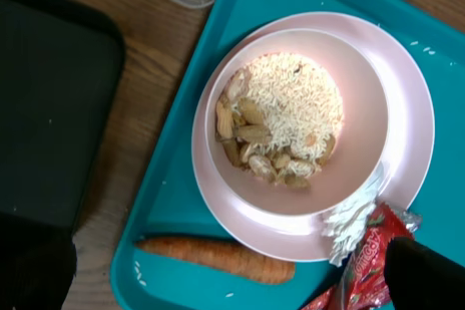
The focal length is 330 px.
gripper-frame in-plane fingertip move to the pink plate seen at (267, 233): Right by 0.03 m, then down by 0.11 m.
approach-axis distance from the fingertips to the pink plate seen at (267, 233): 0.13 m.
